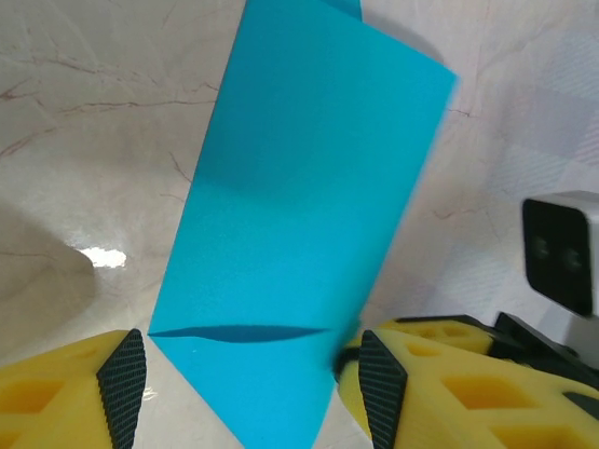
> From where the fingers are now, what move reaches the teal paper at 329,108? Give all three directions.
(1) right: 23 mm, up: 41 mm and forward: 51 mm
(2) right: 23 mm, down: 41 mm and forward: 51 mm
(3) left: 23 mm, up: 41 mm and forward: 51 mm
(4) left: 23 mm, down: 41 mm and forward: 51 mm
1
